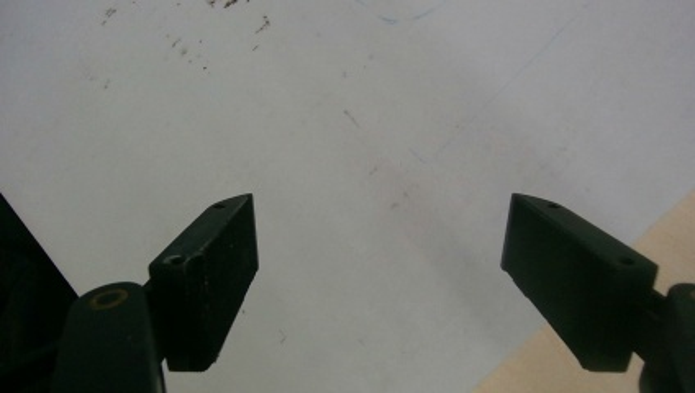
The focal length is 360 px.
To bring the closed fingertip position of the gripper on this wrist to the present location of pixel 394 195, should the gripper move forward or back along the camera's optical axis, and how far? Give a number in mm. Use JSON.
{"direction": "forward", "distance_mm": 125}

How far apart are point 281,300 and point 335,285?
0.128 ft

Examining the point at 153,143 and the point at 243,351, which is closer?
the point at 243,351

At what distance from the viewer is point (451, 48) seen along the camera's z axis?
24.0 cm

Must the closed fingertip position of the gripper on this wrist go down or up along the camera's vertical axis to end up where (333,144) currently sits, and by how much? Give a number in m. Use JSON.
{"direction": "up", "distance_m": 0.042}

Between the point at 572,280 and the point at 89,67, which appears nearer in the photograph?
the point at 572,280

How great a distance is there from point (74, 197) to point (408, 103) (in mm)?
262

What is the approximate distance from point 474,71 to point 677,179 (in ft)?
0.45

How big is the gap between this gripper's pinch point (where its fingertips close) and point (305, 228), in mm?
138

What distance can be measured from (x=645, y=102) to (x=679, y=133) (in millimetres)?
27

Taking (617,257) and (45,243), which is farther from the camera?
(45,243)

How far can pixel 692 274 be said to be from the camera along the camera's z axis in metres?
0.21

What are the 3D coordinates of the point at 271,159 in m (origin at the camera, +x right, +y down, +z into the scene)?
(-0.053, -0.026, 0.252)

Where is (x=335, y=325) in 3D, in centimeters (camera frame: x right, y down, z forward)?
(-0.8, 8.6, 23.6)

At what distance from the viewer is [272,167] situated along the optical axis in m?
0.25

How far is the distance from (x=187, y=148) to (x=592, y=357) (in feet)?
0.86

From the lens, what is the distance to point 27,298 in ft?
1.38

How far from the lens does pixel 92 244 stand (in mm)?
267

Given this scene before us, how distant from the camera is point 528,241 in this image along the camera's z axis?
9.3 centimetres

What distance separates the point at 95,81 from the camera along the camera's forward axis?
0.911ft

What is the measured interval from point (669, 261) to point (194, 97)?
33.1 centimetres

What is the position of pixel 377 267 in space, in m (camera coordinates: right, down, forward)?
(0.020, 0.047, 0.235)

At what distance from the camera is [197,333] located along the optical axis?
0.07 metres

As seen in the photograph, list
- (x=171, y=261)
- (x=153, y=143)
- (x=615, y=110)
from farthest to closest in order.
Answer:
(x=153, y=143), (x=615, y=110), (x=171, y=261)

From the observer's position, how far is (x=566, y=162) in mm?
224

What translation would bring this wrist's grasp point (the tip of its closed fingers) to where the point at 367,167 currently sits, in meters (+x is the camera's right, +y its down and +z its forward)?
(0.005, -0.026, 0.129)

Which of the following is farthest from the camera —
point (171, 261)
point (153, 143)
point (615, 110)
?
point (153, 143)
